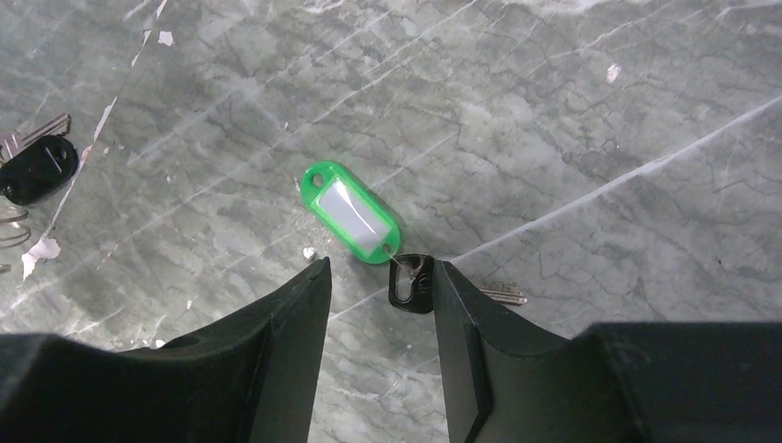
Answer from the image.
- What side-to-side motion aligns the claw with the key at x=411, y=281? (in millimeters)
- 11 millimeters to the right
